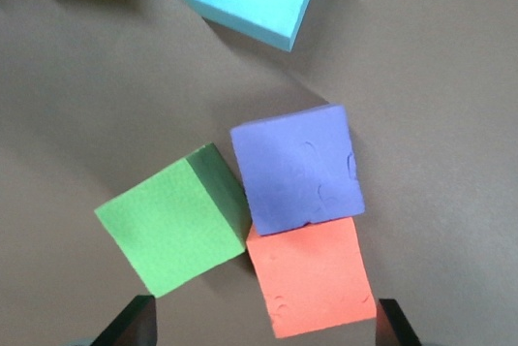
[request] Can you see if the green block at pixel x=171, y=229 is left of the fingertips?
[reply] Yes.
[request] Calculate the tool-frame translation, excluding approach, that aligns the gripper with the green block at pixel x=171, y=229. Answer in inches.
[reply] 2.1 in left, then 1.2 in up.
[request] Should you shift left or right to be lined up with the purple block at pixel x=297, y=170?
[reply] Right.
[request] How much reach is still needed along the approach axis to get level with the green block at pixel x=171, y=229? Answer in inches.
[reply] 1.5 in.
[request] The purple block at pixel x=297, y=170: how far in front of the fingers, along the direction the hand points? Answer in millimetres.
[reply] 33 mm.
